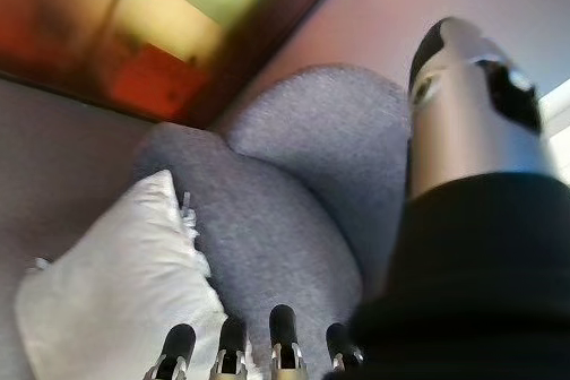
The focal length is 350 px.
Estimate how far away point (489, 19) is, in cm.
101.1
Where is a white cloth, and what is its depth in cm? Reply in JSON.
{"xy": [97, 312], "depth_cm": 55.4}
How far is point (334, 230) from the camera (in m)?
1.050
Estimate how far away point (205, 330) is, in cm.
53.8
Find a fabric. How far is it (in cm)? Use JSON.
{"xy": [329, 126], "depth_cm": 95.5}
